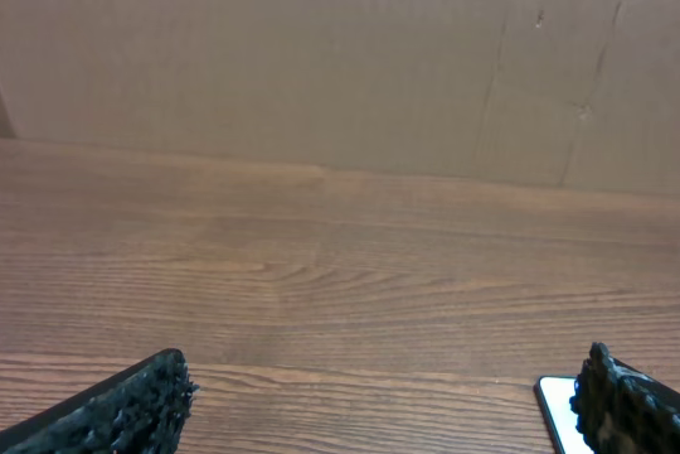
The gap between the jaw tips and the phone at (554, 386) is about 9.9 inches.
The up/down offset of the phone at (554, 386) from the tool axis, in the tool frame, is 6.4 inches down.
